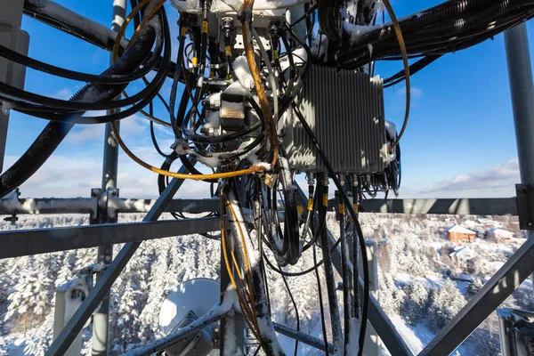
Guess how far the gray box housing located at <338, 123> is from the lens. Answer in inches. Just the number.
46.2
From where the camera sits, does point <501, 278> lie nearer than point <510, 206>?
yep
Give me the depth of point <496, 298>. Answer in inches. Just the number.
41.0
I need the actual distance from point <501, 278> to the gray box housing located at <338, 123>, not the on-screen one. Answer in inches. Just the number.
29.7
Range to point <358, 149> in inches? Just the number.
46.8
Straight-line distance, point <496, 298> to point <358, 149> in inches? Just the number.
26.6
